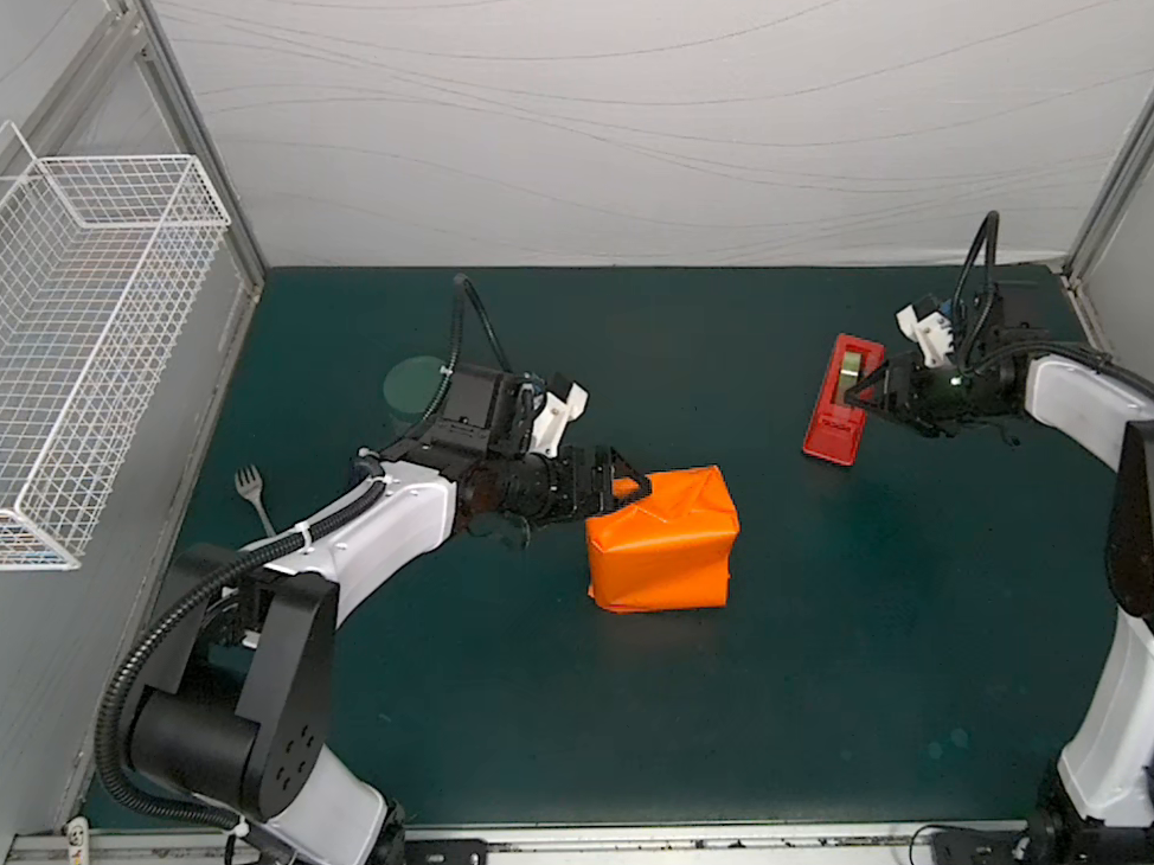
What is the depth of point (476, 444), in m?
0.734
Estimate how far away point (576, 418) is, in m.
0.865
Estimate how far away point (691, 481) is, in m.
0.865
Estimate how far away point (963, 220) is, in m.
1.233
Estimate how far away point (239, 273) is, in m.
1.245
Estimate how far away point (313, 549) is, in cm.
51.4
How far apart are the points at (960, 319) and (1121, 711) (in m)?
0.435
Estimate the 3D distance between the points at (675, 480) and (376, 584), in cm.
35.4
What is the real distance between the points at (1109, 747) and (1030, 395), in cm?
27.6
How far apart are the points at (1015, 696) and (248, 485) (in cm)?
85.7
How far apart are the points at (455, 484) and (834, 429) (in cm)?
50.3
